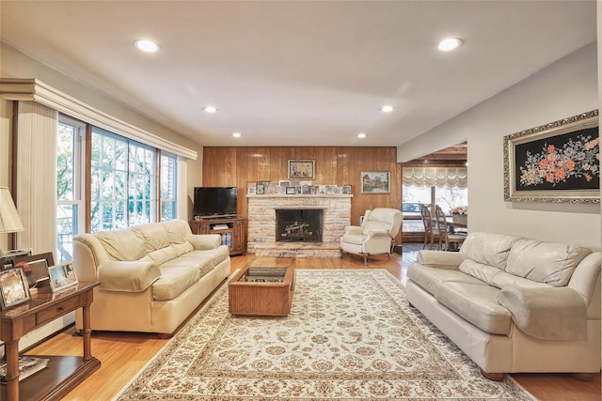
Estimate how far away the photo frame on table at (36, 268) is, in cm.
193.8
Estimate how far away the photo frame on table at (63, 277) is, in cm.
200.1
